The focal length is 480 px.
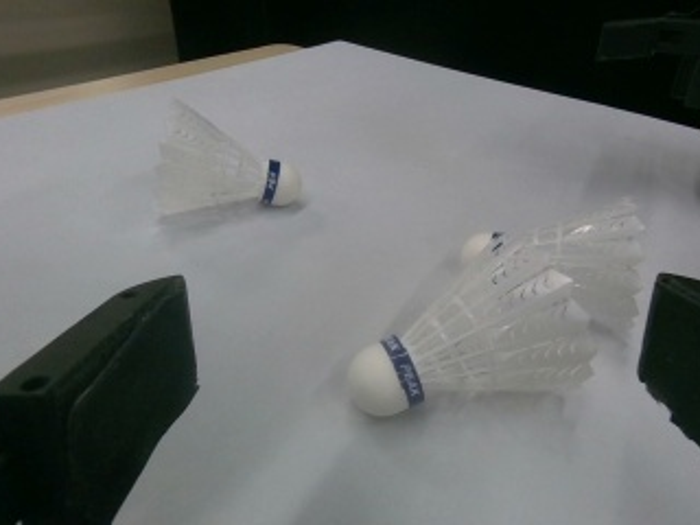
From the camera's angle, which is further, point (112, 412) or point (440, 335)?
point (440, 335)

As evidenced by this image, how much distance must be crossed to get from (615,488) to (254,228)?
0.205 m

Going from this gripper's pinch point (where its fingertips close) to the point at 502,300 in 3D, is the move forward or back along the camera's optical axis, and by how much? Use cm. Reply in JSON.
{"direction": "forward", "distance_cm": 4.7}

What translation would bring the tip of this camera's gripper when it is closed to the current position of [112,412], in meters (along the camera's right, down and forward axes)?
(-0.047, 0.013, -0.046)

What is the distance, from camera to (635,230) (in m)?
0.188

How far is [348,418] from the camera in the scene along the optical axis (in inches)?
6.85

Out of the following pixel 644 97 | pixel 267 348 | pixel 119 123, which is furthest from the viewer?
pixel 644 97

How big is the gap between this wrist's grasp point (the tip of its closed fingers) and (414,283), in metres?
0.127

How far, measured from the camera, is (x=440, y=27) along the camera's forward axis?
0.885 meters

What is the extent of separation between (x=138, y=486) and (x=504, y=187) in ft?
0.922

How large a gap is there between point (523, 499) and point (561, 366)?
45mm

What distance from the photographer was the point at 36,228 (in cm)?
25.3

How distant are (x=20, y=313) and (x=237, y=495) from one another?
0.422ft

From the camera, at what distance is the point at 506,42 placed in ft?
2.629

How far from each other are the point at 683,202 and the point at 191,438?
0.357m

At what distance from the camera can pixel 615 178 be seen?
14.12 inches

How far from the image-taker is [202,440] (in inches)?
6.43

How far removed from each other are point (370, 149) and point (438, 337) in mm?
232

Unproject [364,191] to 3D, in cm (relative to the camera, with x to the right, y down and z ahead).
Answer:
(1.0, -4.7, 31.2)

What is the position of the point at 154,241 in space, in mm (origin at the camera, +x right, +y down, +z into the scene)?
(-102, -11, 251)

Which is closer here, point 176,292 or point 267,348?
point 176,292

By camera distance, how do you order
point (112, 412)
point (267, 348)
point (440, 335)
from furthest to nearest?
point (267, 348)
point (440, 335)
point (112, 412)

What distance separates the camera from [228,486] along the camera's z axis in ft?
0.496

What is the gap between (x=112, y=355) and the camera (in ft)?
0.222

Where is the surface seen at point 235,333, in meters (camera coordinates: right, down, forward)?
(-0.049, 0.030, 0.204)

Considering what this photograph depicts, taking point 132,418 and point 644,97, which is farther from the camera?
point 644,97

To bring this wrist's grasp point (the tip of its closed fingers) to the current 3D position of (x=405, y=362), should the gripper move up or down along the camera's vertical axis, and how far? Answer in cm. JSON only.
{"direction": "down", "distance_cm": 2.6}
